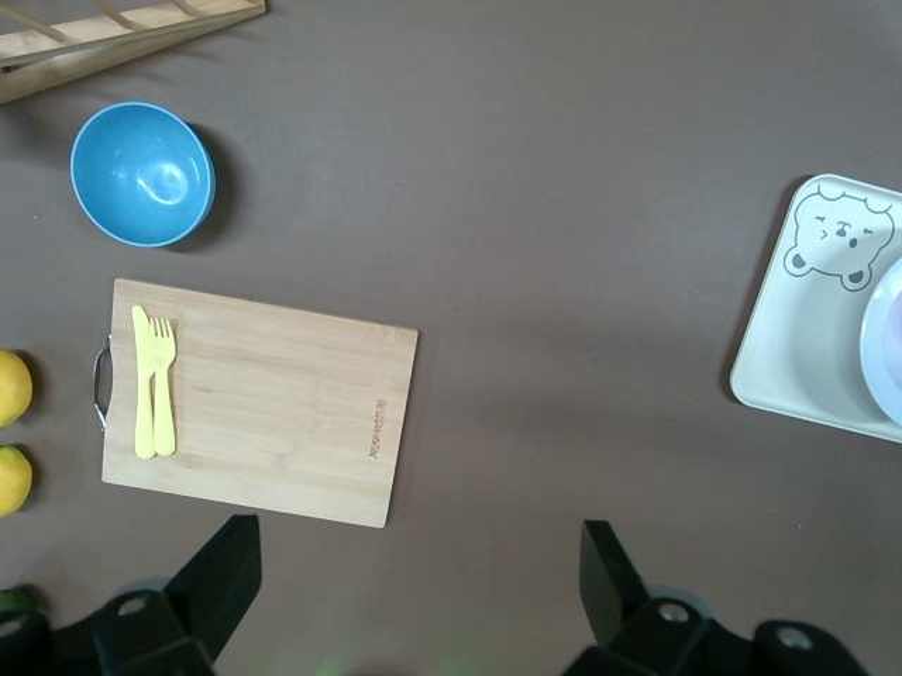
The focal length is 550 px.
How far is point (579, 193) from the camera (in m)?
0.589
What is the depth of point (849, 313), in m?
0.617
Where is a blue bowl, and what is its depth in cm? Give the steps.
Location: (143, 169)
Opposite edges: (93, 221), (188, 127)
Apparent span = sqrt((188 - 93)^2 + (221 - 127)^2) = 134 px
Physical span: about 13.3 cm
Distance = focal length * physical span / apparent span = 550 * 13.3 / 134 = 54.6 cm
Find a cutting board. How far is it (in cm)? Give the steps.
Location: (289, 397)
Opposite edges: (114, 380), (400, 428)
Apparent span = sqrt((400 - 114)^2 + (428 - 380)^2) = 290 px
Physical span: about 32.3 cm
Distance = focal length * physical span / apparent span = 550 * 32.3 / 290 = 61.3 cm
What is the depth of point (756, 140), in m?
0.583
